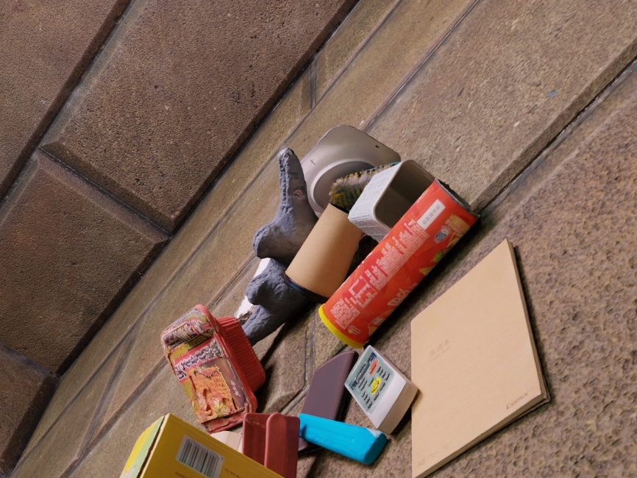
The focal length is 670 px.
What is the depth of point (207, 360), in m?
1.004
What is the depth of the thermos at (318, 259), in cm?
96.5
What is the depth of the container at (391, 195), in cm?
88.3
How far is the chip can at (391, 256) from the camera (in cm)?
79.8
